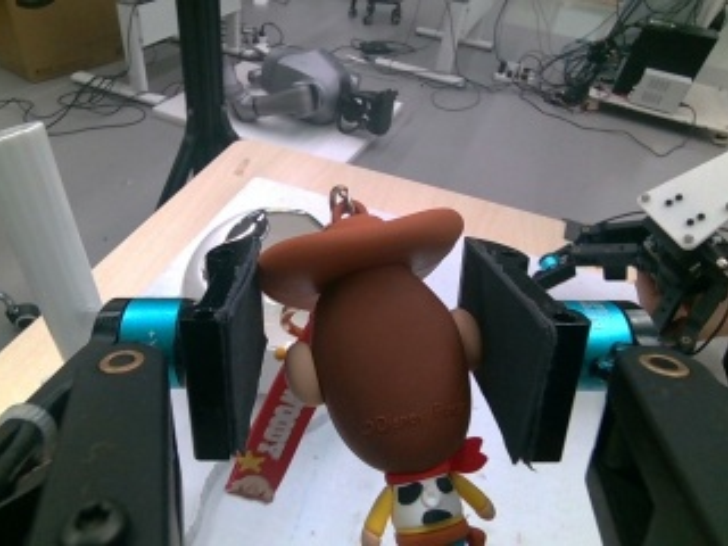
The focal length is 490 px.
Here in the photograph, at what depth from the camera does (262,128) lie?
1.938 meters

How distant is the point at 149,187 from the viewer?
1.578m

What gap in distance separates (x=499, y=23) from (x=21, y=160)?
3.507 meters

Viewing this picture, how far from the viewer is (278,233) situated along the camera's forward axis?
1.189ft

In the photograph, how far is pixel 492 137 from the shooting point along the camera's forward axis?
2.242 m

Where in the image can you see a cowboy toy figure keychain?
(390, 351)

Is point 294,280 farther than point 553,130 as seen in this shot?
No

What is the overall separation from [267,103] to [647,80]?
1885mm

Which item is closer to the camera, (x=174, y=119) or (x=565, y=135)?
(x=174, y=119)

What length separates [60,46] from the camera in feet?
6.765

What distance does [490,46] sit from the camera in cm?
318.6

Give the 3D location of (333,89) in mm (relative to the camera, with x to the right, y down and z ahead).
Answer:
(-123, -712, 1907)

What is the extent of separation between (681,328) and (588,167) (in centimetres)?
195.2

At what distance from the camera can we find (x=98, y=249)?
4.342ft

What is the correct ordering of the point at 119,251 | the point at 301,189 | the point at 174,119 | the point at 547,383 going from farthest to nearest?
the point at 174,119, the point at 301,189, the point at 119,251, the point at 547,383

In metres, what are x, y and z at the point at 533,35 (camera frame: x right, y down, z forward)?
(1.045, -1.482, 3.160)

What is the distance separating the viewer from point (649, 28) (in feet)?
7.966

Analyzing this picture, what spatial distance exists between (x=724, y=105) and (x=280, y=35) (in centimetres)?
244.8
